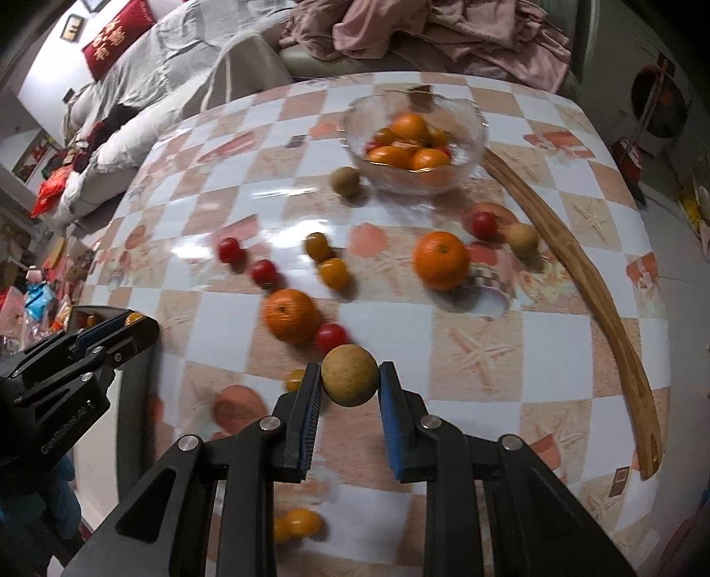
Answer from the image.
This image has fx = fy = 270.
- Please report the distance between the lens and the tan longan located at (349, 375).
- 0.11 m
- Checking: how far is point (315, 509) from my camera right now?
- 0.15 m
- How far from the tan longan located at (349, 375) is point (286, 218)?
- 0.17 m
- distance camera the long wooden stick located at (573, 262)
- 0.15 m
